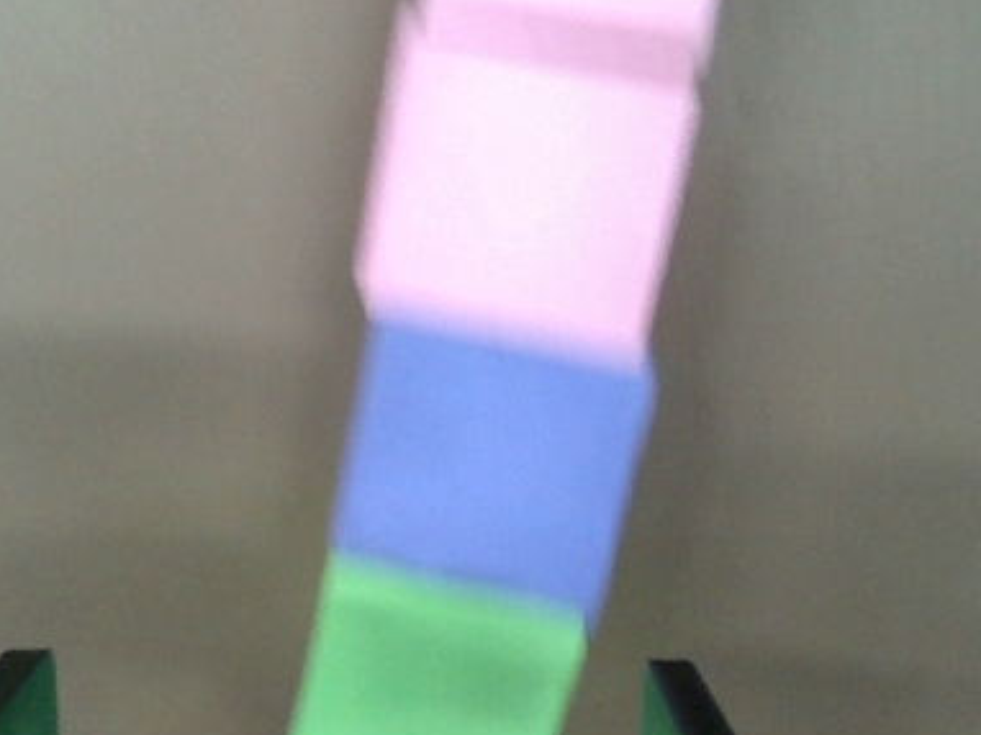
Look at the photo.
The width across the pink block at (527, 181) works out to 6.2 cm.
